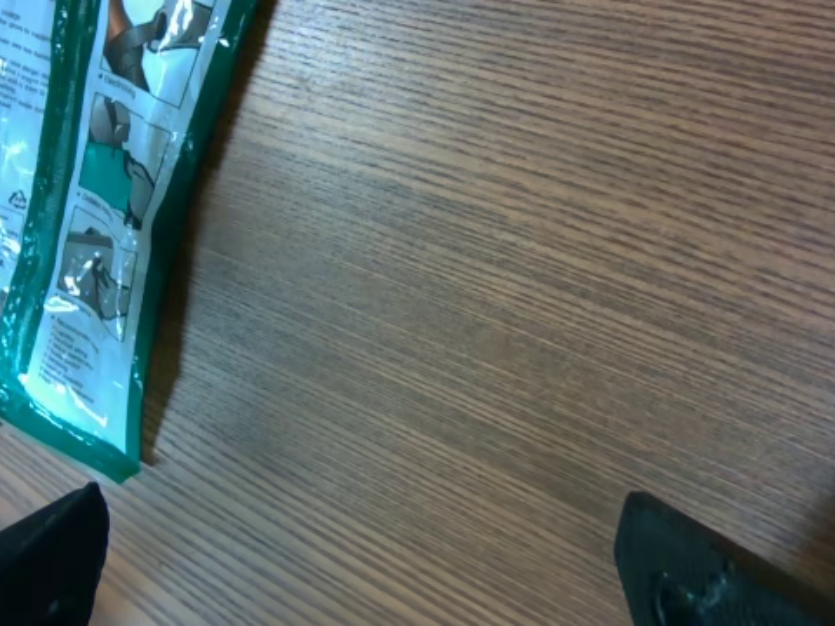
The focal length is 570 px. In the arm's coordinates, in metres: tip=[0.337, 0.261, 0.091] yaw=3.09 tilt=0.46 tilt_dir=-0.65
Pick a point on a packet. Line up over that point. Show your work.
Packet: at (91, 77)
Where the gripper would land: (478, 368)
Gap right in the picture ≈ -0.150 m
Gap up in the picture ≈ 0.101 m
Picture right, in the arm's axes = (cos(yaw), sin(yaw)) = (cos(3.09), sin(3.09)) = (-0.999, 0.052)
Picture up, in the arm's axes = (-sin(yaw), cos(yaw)) = (-0.052, -0.999)
Move = gap right * picture right + gap up * picture up = -0.150 * (-0.999, 0.052) + 0.101 * (-0.052, -0.999) = (0.145, -0.109) m
Goal = tip + move = (0.337, 0.261) + (0.145, -0.109) = (0.482, 0.152) m
Distance to move = sqrt(0.145^2 + (-0.109)^2) = 0.181 m
Lined up to begin with (within 0.02 m)? 0.181 >= 0.02, so no
